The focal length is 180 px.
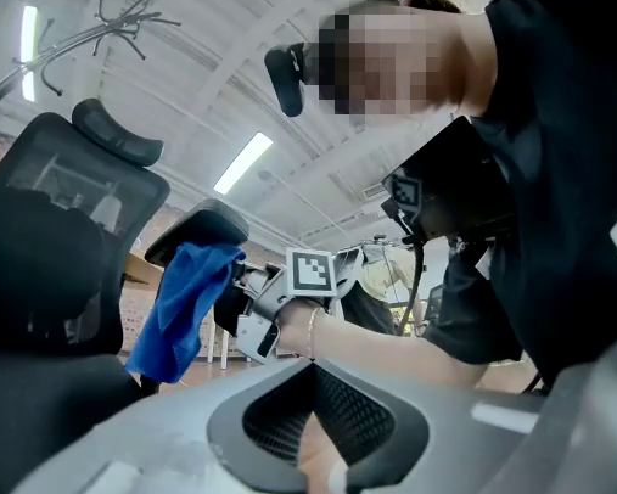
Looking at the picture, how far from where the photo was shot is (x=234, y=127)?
203.6 centimetres

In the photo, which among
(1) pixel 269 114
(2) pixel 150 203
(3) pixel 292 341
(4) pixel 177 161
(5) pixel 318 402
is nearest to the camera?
(5) pixel 318 402

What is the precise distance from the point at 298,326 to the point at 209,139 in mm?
2818

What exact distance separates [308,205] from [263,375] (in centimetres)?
319.8

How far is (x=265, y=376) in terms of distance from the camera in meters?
0.077

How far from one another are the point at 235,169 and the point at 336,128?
1.326m

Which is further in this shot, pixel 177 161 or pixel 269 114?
pixel 177 161

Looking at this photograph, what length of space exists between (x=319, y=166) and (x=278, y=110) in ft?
2.992

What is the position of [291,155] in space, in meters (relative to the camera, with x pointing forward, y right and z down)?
(2.402, -0.229, -1.261)

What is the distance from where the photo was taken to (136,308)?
1.642 meters

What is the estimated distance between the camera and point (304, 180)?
8.970 feet

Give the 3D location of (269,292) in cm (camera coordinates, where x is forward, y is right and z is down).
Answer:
(19.4, -4.3, 5.0)

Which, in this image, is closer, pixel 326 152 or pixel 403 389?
pixel 403 389

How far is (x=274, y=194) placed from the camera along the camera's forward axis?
9.848 feet

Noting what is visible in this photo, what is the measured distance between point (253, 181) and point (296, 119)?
3.846 ft

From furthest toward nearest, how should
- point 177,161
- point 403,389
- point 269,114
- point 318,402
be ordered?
point 177,161, point 269,114, point 318,402, point 403,389

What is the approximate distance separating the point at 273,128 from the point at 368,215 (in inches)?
83.56

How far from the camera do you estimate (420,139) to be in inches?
75.06

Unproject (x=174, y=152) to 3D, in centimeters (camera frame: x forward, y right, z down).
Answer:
(225.1, -196.4, -144.0)

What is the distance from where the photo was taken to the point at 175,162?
7.893ft

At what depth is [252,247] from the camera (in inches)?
135.39

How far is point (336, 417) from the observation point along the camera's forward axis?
0.233 ft

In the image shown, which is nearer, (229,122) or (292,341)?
(292,341)
